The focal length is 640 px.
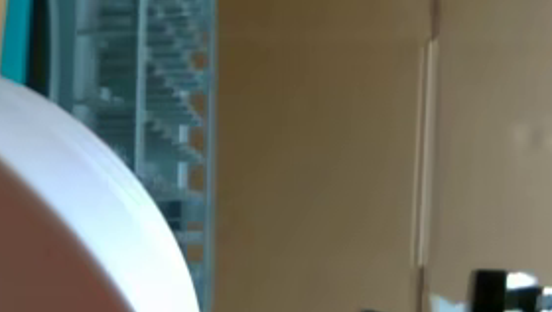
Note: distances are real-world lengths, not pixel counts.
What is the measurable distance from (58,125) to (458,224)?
1050mm

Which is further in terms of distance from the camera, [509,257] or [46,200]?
[509,257]

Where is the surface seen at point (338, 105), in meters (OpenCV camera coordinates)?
(0.100, -0.083, 1.094)

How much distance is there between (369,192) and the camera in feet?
3.576

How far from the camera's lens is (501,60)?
3.580ft

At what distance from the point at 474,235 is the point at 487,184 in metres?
0.087

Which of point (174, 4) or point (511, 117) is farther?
point (511, 117)

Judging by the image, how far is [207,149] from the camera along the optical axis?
37.01 inches

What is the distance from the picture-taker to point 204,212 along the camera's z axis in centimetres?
92.9

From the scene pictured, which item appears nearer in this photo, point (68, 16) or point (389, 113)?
point (68, 16)

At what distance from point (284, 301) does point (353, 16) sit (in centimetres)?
48.9

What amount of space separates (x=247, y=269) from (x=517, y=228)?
0.446 meters

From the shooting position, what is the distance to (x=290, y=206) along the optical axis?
1090mm

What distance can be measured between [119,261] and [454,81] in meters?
1.068

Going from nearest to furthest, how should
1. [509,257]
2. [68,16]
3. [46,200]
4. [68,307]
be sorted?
[46,200] → [68,307] → [68,16] → [509,257]

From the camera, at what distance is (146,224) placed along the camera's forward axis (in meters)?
0.096

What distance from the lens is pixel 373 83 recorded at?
3.587 ft

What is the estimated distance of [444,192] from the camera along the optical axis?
1088mm

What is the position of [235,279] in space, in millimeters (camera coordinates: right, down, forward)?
(-71, 211, 1088)

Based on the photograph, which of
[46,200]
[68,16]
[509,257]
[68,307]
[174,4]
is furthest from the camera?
[509,257]

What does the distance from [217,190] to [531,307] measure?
2.131 feet

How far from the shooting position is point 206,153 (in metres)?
0.939

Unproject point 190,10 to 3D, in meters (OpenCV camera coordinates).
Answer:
(-0.124, -0.205, 0.911)
